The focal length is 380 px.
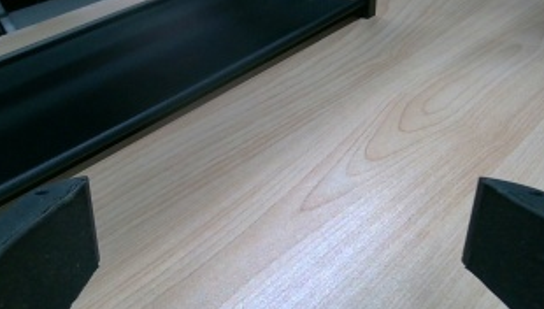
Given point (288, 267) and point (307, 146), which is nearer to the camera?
point (288, 267)

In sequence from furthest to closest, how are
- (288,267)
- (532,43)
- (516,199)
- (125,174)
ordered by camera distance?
(532,43), (125,174), (288,267), (516,199)

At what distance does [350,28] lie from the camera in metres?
0.39

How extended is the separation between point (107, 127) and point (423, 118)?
215 mm

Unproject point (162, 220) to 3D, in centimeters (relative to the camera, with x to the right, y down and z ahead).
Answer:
(-6.1, 3.7, 20.8)

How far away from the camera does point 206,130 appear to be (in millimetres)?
271

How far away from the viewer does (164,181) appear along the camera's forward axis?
232 mm

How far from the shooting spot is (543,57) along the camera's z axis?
31.6 cm

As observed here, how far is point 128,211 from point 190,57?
17.2 cm

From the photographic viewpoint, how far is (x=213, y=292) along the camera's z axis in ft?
0.56

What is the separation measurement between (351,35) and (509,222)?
320 millimetres

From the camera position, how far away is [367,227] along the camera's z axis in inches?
7.67

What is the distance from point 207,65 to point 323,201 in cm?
16.8

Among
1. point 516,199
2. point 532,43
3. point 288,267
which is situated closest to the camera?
point 516,199

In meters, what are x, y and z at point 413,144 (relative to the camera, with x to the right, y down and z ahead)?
(0.086, -0.006, 0.243)

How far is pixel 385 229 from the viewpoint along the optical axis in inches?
7.62

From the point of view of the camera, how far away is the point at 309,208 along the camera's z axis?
0.681 feet

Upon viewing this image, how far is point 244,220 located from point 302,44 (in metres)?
0.22

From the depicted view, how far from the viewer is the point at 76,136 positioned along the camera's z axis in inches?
9.91

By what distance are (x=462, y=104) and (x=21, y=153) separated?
300 mm

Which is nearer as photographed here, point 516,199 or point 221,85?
point 516,199

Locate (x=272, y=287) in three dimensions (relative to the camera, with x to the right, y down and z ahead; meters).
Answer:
(0.000, 0.061, 0.172)
